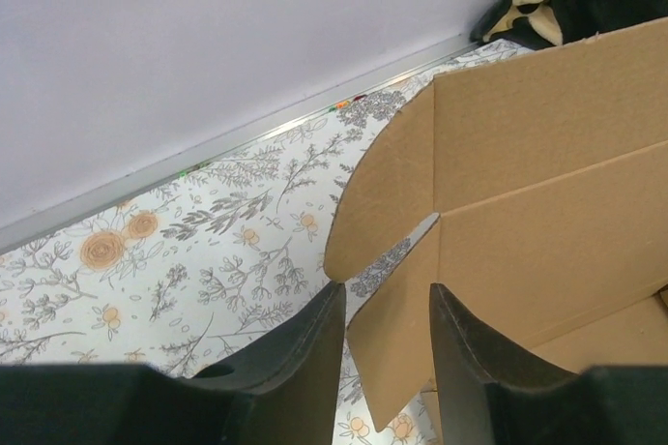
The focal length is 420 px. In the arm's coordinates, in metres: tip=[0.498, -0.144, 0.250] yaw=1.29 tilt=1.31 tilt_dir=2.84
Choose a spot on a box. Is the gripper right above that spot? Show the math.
Box: pixel (599, 157)
Going straight down, the gripper lands at: (386, 309)
Gap right in the image ≈ 0.088 m
Gap up in the image ≈ 0.057 m
Image right, in the arm's axes = (cos(yaw), sin(yaw)) = (cos(1.29), sin(1.29)) = (0.277, 0.961)
Image up, in the arm's axes = (-sin(yaw), cos(yaw)) = (-0.961, 0.277)
Move = gap right × image right + gap up × image up = 0.088 × (0.277, 0.961) + 0.057 × (-0.961, 0.277) = (-0.030, 0.100) m
Target = tip + move = (0.498, -0.144) + (-0.030, 0.100) = (0.468, -0.044) m
Distance to move = √((-0.030)² + 0.100²) = 0.104 m
Lined up (within 0.02 m)? 0.104 ≥ 0.02, so no
